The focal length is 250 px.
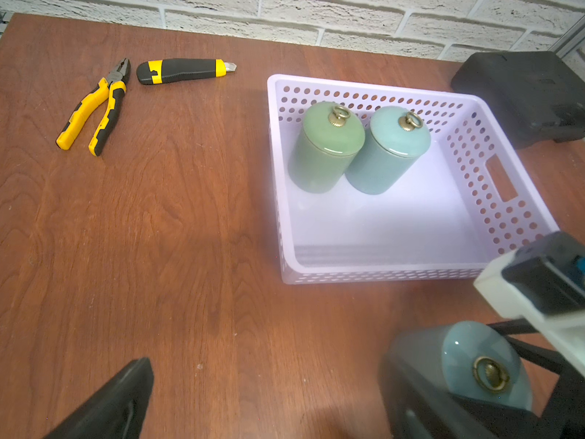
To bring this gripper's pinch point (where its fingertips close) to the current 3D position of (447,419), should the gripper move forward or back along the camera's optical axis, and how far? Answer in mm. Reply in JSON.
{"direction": "back", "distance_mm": 28}

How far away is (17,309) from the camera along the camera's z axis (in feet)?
0.713

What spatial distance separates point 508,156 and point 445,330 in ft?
0.882

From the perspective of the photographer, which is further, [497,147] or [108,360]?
[497,147]

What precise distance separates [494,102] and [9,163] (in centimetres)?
76.9

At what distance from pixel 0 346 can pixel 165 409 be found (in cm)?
16.6

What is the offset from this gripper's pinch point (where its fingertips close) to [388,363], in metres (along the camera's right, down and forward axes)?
(0.044, -0.003, -0.001)

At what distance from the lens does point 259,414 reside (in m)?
0.238

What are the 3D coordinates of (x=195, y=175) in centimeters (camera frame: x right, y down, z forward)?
(-13.6, -5.7, 33.1)

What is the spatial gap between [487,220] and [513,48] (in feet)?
1.751

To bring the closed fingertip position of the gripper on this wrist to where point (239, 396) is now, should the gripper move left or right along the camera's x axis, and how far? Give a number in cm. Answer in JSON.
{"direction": "left", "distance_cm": 4.4}

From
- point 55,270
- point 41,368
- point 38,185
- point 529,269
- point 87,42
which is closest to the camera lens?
point 529,269

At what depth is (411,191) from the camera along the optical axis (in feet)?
1.343

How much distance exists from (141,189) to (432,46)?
0.696 metres

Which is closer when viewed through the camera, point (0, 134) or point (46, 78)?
point (0, 134)

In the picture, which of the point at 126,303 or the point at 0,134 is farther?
the point at 0,134

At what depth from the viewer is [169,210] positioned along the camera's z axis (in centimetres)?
30.0

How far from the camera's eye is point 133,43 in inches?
16.23

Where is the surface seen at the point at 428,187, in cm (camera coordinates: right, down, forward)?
(21.5, -4.7, 42.1)

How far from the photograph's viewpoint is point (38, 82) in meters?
0.333

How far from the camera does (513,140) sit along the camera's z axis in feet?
1.627

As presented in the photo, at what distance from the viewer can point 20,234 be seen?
0.245 m

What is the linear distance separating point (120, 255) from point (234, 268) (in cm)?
13.1

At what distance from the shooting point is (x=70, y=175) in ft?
0.941

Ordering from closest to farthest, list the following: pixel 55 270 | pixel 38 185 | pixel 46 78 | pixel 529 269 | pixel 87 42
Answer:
1. pixel 529 269
2. pixel 55 270
3. pixel 38 185
4. pixel 46 78
5. pixel 87 42

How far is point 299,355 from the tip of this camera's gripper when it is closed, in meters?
0.198

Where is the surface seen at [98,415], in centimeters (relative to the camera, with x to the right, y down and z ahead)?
(-5.2, 4.9, 5.9)
